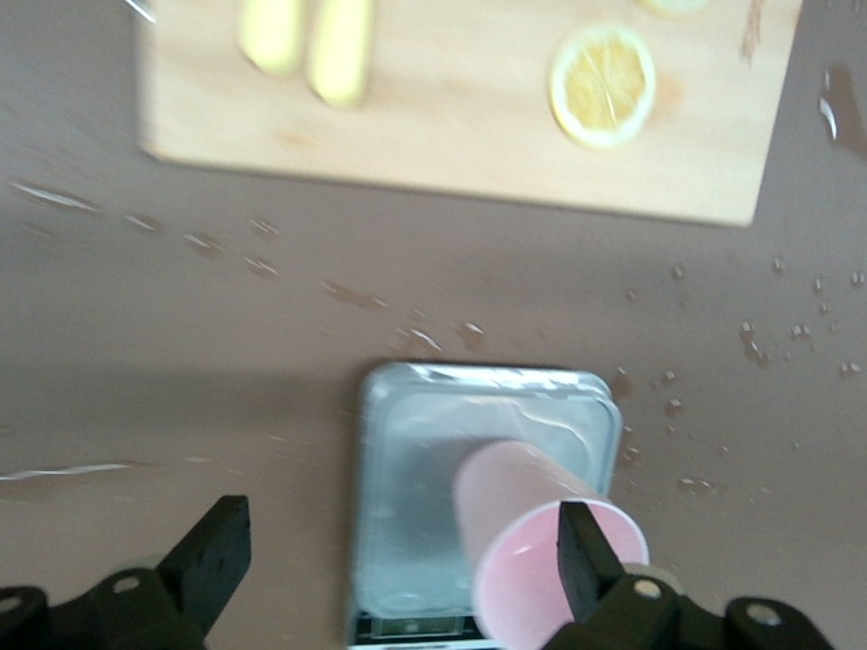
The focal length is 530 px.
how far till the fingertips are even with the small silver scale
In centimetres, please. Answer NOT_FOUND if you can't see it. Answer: about 12.2 cm
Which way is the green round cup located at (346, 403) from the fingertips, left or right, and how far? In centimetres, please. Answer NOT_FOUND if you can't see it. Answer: NOT_FOUND
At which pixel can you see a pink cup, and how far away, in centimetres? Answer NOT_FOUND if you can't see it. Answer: (527, 534), 22.1 cm
